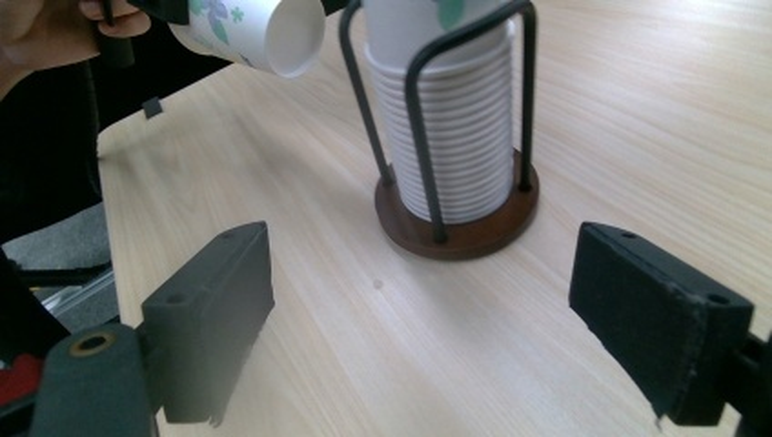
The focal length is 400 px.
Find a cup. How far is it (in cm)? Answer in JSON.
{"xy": [264, 33], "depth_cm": 21.9}
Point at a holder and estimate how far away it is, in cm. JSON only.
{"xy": [436, 241], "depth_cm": 23.0}
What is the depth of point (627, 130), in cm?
27.4
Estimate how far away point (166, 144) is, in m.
0.409
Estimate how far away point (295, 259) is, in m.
0.264
